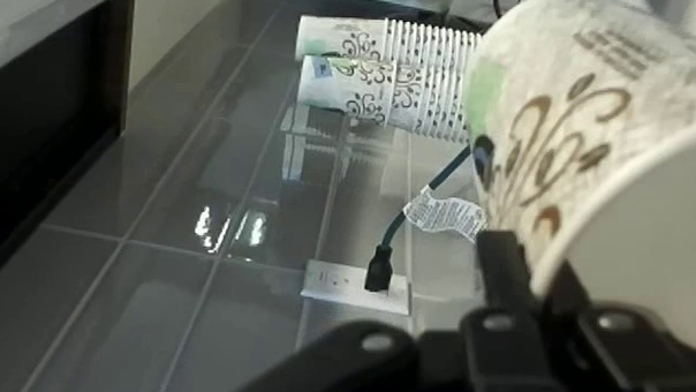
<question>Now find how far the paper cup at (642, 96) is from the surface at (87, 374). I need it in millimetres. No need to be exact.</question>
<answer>657 mm</answer>
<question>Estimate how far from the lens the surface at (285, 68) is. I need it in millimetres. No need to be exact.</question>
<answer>1651 mm</answer>
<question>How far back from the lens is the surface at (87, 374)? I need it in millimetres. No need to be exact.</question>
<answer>726 mm</answer>
